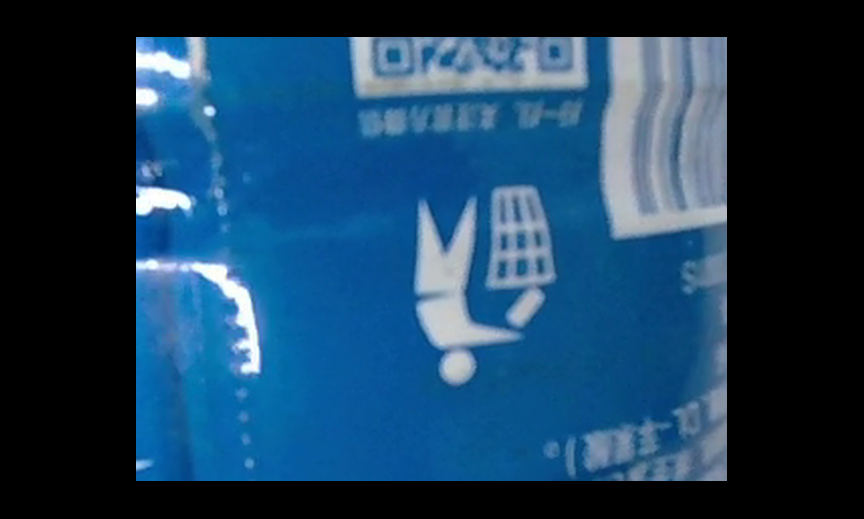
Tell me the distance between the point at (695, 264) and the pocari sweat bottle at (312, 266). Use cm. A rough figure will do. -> roughly 3 cm
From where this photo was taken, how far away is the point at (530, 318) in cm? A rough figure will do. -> roughly 5 cm
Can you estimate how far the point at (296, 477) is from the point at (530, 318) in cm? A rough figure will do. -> roughly 2 cm
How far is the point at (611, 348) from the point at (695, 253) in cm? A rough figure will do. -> roughly 1 cm
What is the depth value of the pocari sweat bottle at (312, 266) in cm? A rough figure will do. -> roughly 5 cm
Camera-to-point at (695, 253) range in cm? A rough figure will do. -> roughly 6 cm
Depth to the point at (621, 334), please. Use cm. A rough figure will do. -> roughly 5 cm
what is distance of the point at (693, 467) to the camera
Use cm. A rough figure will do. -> roughly 6 cm
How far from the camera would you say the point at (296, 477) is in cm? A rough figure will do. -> roughly 5 cm
